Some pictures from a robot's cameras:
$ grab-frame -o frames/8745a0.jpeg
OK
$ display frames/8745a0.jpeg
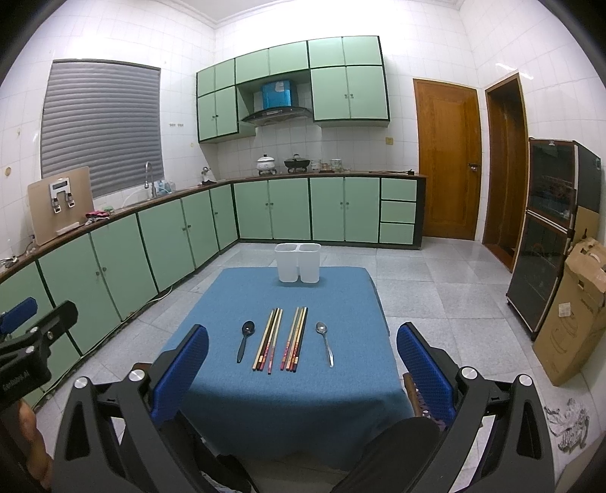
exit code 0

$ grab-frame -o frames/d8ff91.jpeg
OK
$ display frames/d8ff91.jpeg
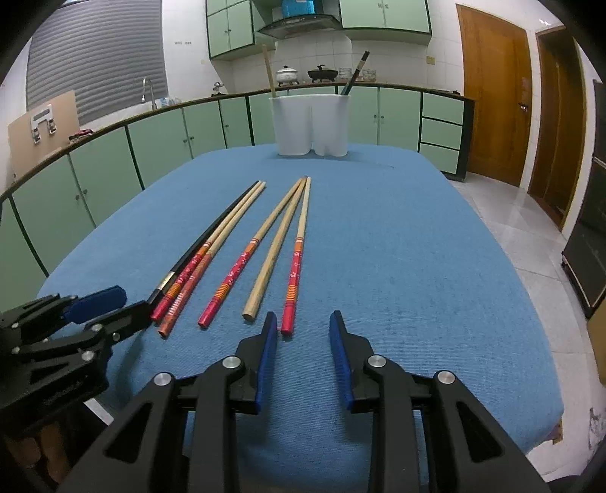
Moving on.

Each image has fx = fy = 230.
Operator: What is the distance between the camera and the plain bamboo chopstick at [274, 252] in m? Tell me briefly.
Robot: It's 0.19 meters away.
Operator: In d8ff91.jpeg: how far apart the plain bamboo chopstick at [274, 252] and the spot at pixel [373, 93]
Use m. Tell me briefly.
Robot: Approximately 2.00 meters.
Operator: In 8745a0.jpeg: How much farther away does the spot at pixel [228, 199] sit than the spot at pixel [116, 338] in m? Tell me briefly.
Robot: Just about 1.38 meters.
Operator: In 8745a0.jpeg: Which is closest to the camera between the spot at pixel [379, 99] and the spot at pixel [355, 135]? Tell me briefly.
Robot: The spot at pixel [379, 99], I think.
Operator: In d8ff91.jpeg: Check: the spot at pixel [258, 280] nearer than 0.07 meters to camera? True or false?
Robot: False
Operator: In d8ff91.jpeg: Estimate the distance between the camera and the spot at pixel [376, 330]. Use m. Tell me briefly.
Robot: It's about 0.13 meters away.
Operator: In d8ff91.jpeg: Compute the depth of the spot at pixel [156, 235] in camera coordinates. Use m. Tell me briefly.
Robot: It's 0.24 meters away.
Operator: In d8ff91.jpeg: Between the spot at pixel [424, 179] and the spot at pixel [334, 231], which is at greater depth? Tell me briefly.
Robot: The spot at pixel [424, 179] is the more distant one.
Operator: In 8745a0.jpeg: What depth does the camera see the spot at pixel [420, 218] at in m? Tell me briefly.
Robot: 2.15 meters, roughly.
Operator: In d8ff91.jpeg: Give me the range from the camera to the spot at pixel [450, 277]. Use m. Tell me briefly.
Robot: Somewhere near 0.15 meters.
